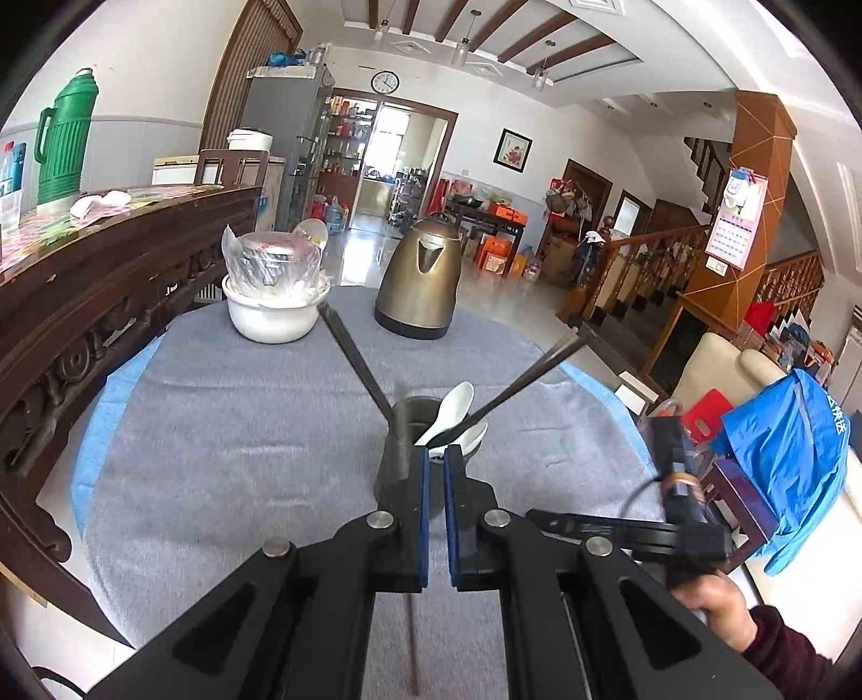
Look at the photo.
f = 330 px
Of the brass-coloured kettle and the grey cloth, the one with the larger depth is the brass-coloured kettle.
For the brass-coloured kettle, the width is 125 mm.
